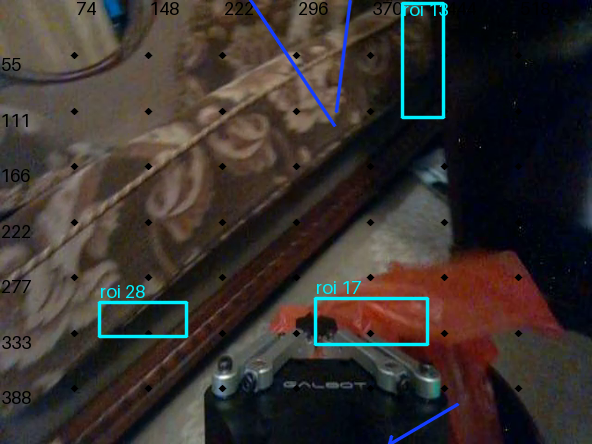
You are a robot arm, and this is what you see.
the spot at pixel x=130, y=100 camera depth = 129.0 cm
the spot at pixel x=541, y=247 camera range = 52.1 cm
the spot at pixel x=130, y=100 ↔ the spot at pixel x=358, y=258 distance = 109.1 cm
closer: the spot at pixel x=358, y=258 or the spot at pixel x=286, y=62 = the spot at pixel x=286, y=62
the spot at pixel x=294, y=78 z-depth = 72.5 cm
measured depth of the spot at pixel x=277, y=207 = 80.4 cm
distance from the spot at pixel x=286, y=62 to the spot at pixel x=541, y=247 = 60.7 cm
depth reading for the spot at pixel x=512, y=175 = 51.9 cm
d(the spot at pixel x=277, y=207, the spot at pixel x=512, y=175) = 51.5 cm
